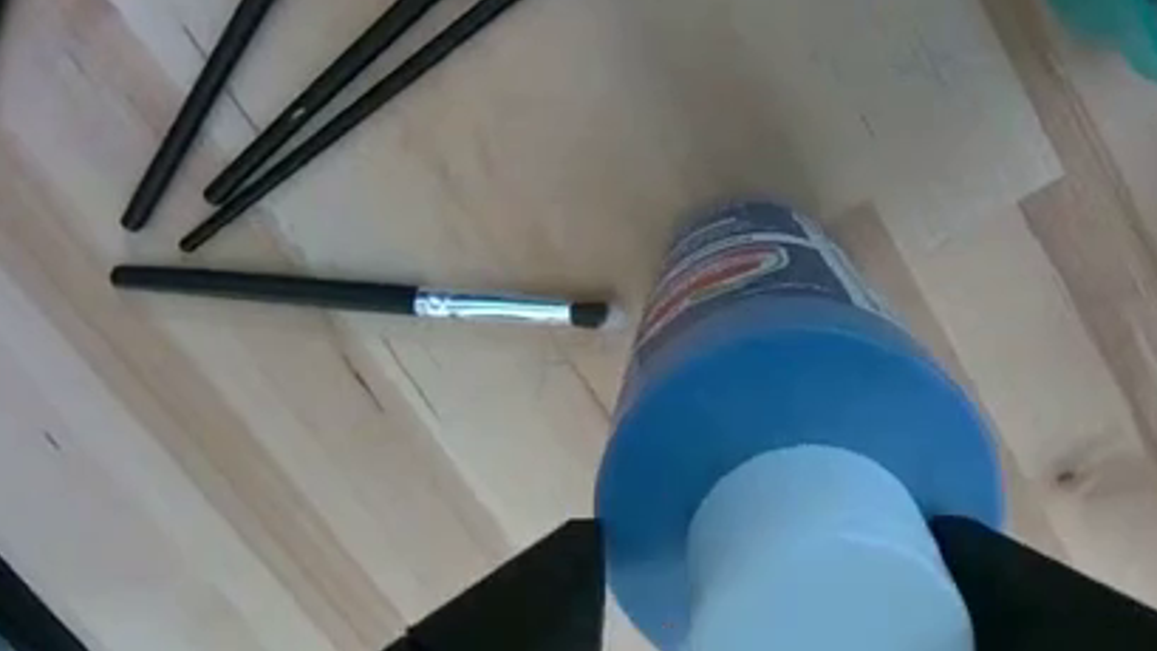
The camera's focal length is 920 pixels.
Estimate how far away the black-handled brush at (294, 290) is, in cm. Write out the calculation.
Actual size ~ 13.3 cm
Edges: (111, 275), (607, 317)
Size in pixels = sqrt((607 - 111)**2 + (317 - 275)**2) = 498 px
Distance = focal length * actual size / size in pixels = 920 * 13.3 / 498 = 24.6 cm
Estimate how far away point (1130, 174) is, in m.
0.223
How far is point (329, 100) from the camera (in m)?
0.226
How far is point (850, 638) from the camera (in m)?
0.084
